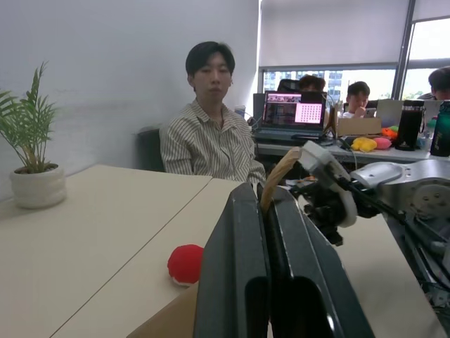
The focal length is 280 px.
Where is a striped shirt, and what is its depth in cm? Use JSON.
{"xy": [207, 144], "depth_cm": 105.2}
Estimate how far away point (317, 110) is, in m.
1.33
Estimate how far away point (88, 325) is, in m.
0.33
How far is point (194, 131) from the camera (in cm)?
103.3
